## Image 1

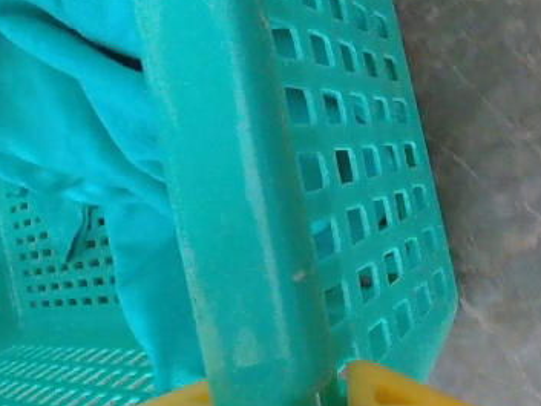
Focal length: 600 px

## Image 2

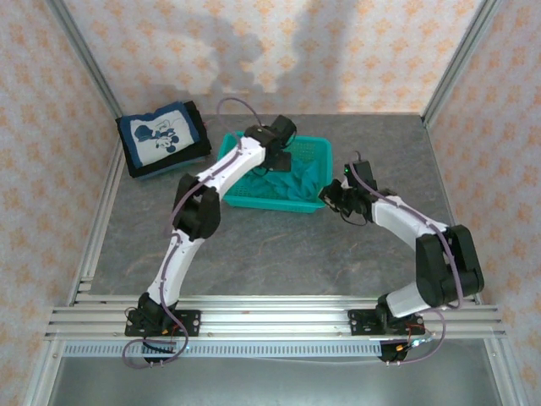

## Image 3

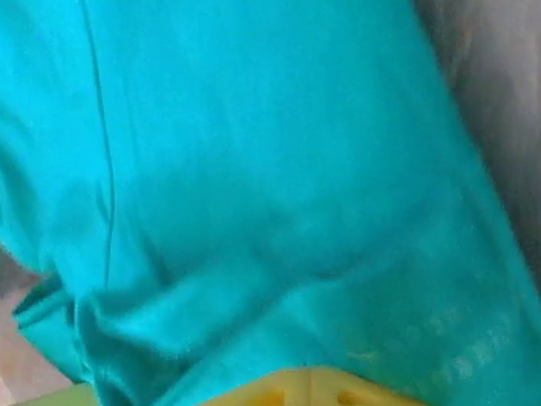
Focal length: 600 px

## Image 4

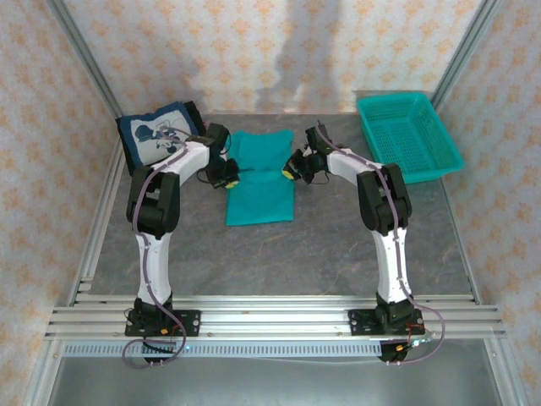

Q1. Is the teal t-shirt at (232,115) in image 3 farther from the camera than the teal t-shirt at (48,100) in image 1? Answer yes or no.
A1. No.

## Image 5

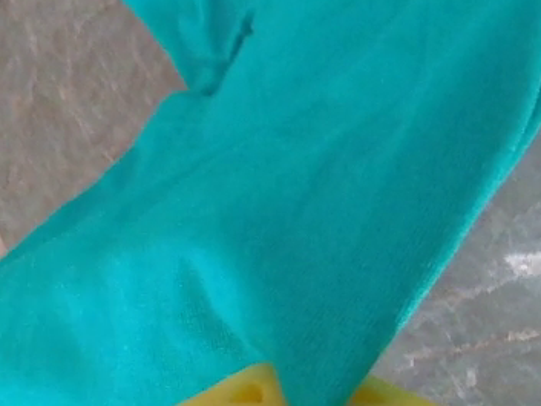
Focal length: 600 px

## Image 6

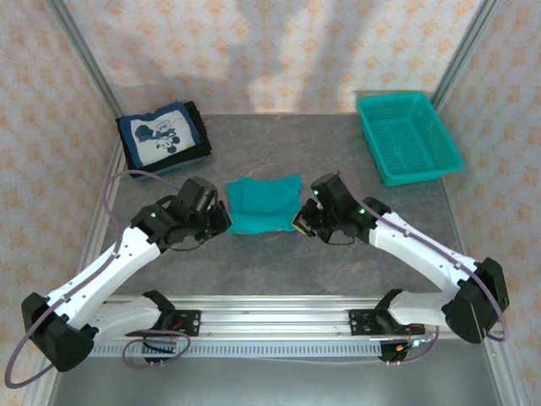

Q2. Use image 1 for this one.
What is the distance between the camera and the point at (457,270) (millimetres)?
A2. 162 millimetres.

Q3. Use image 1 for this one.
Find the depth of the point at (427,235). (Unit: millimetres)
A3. 148 millimetres.

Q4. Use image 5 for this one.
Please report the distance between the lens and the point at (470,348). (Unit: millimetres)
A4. 266 millimetres.

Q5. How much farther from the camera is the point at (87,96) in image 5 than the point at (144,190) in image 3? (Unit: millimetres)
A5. 270 millimetres.

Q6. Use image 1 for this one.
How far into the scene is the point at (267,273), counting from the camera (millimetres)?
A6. 66 millimetres.

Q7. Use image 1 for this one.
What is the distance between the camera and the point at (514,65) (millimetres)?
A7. 141 millimetres.

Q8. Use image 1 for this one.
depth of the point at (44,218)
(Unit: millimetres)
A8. 276 millimetres.

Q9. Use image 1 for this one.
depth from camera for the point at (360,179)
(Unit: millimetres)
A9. 114 millimetres.

